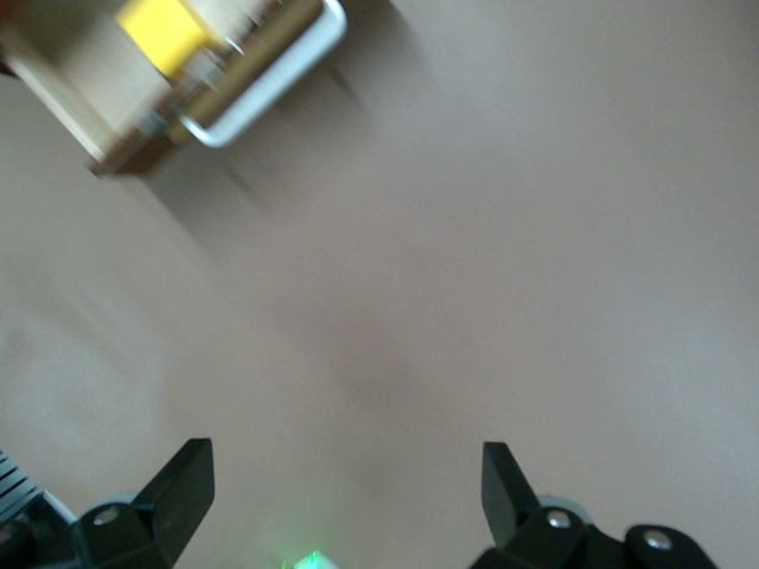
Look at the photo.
Pulling the drawer at (148, 125) toward the side edge of the photo it's closest to: right or left?
(a) right
(b) left
Answer:
(b)
Pick true or false: in the wrist camera view, the gripper is to the left of the yellow block at (167, 30).
(a) true
(b) false
Answer:
(b)
If this photo were printed on clear film and viewed from the front, would the handle at (325, 32) be on the left or right of the yellow block at (167, 30)?
(a) right
(b) left
Answer:
(a)
